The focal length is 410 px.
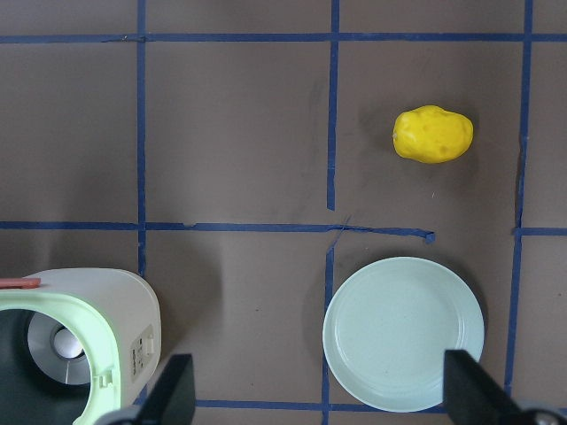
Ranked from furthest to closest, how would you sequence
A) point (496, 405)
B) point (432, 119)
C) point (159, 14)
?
point (159, 14)
point (432, 119)
point (496, 405)

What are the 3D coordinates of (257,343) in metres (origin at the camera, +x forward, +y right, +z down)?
(0.540, -0.042, 0.176)

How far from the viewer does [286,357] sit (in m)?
0.540

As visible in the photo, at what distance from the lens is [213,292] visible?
0.536m

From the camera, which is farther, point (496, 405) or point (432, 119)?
point (432, 119)

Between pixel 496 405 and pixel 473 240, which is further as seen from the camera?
pixel 473 240

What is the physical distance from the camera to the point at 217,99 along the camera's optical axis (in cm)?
51.7

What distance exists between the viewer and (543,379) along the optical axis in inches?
20.90

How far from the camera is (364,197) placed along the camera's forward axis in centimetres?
52.0

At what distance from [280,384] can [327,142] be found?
32.3 centimetres

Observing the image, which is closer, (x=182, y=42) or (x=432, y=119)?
(x=432, y=119)

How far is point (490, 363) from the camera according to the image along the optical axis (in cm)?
53.2

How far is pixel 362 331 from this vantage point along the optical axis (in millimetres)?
524

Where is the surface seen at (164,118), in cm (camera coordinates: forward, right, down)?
(52.1, -15.9, -11.7)

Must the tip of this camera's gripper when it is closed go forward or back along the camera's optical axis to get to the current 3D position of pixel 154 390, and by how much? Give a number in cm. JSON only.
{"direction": "back", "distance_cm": 4.0}

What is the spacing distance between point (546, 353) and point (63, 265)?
2.109ft

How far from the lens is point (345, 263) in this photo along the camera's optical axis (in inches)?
20.78

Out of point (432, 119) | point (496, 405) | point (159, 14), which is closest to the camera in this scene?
point (496, 405)

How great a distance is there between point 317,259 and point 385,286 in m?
0.092

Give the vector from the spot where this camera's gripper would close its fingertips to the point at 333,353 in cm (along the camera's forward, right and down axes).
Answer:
(36.0, 4.6, 12.3)

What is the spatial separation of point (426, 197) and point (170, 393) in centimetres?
45.6

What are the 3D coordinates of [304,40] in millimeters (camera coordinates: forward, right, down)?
(508, 19, -211)

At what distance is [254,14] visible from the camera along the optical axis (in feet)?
1.666

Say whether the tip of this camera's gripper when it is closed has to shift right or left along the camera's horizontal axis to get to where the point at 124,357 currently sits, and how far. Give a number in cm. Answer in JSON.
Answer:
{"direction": "left", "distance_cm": 17.0}

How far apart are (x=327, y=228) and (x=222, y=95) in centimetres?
21.5

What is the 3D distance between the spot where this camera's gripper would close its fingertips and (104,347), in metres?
0.286

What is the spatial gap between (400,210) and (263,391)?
0.300 meters
